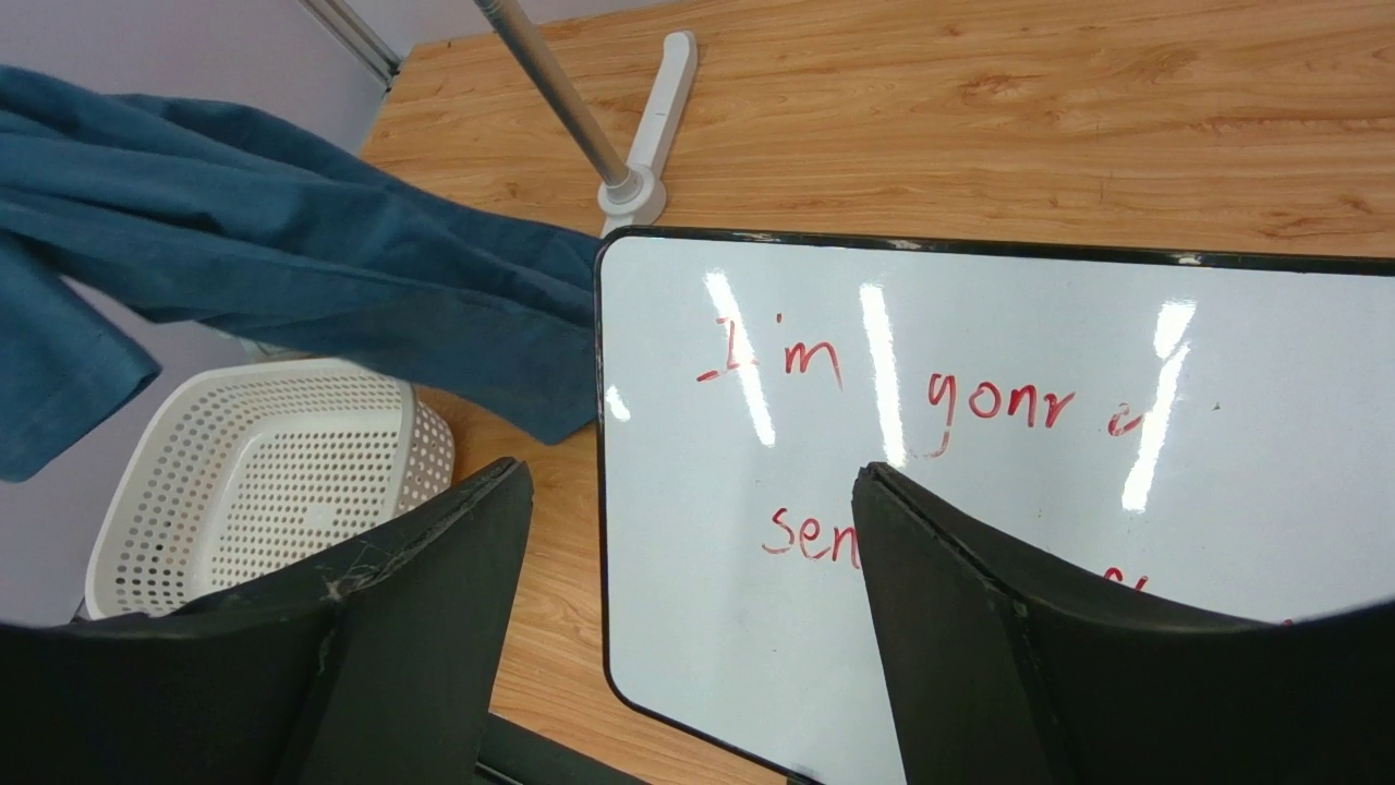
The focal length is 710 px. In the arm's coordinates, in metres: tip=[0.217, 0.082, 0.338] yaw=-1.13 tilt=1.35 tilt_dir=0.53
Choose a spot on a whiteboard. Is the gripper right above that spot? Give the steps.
Whiteboard: pixel (1136, 401)
Spot straight below the gripper: (898, 637)
Offset right in the image ≈ 0.120 m
Offset up in the image ≈ 0.062 m
Image right, in the arm's axes = (cos(yaw), sin(yaw)) = (cos(-1.13), sin(-1.13)) = (0.427, -0.904)
Image up, in the arm's axes = (-sin(yaw), cos(yaw)) = (0.904, 0.427)
Move = offset right × image right + offset up × image up = 0.120 × (0.427, -0.904) + 0.062 × (0.904, 0.427) = (0.107, -0.082) m
Goal = tip + move = (0.217, 0.082) + (0.107, -0.082) = (0.324, 0.000) m
Distance to move = √(0.107² + (-0.082)²) = 0.135 m
Lined up (within 0.02 m)? 0.135 ≥ 0.02, so no
